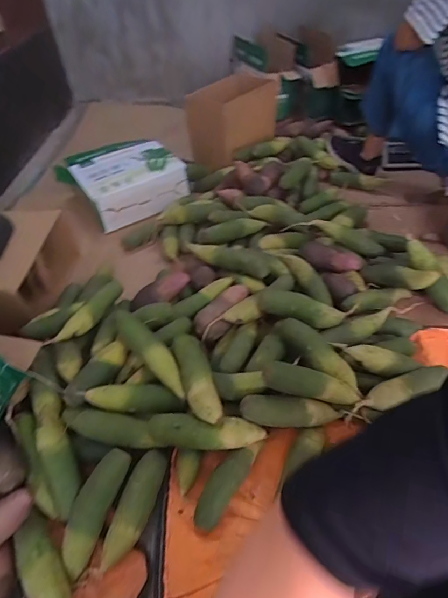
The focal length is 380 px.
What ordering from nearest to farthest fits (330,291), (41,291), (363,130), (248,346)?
(248,346) < (330,291) < (41,291) < (363,130)

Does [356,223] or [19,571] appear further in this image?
[356,223]

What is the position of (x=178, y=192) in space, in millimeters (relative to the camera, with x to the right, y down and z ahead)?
(-171, -402, 1414)

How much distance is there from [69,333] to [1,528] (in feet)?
1.251

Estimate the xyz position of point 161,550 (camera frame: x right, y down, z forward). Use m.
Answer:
(-0.107, 0.434, 0.648)

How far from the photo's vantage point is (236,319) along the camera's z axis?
2.834ft

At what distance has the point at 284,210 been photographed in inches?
48.16

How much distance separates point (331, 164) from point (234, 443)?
118.6cm

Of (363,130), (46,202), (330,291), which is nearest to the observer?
(330,291)

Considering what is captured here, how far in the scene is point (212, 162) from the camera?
1694 millimetres

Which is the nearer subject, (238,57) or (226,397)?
(226,397)

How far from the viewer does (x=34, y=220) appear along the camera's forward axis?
3.484 feet

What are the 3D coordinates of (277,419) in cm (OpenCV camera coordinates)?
(10.3, 23.2, 72.4)

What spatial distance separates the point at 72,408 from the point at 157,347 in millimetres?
206

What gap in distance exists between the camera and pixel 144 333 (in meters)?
0.801

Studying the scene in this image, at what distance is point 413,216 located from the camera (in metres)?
1.304

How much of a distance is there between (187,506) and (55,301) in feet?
2.370

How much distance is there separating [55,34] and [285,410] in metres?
2.411

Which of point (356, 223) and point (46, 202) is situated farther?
point (46, 202)

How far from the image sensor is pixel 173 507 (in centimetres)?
69.3

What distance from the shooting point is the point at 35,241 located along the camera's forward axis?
102.0 cm

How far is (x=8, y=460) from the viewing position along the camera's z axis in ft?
2.208

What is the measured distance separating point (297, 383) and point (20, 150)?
63.51 inches
